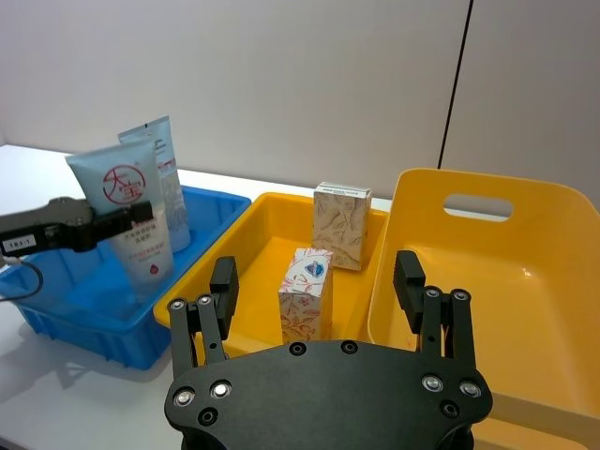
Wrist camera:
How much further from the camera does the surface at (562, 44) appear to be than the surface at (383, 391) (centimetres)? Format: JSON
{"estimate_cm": 29.6}
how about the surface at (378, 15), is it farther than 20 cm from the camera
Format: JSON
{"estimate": true}
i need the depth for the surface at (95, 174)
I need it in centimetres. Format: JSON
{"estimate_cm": 30.7}
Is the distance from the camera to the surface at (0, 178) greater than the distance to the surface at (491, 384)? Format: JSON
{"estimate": true}
